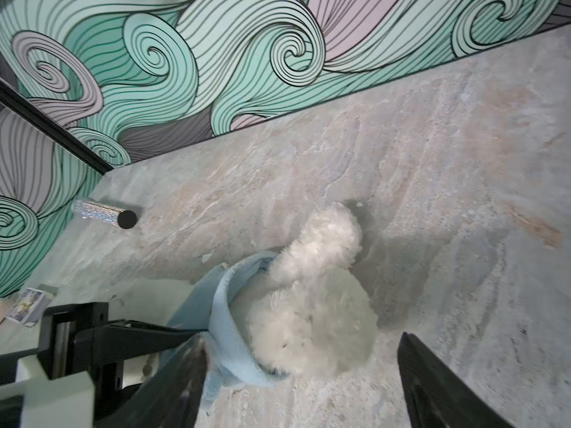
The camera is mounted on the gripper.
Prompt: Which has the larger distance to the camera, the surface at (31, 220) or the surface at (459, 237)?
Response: The surface at (31, 220).

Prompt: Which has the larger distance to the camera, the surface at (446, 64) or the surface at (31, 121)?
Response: The surface at (31, 121).

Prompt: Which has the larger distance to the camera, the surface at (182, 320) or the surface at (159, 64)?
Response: The surface at (159, 64).

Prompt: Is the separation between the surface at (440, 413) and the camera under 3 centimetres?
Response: No.

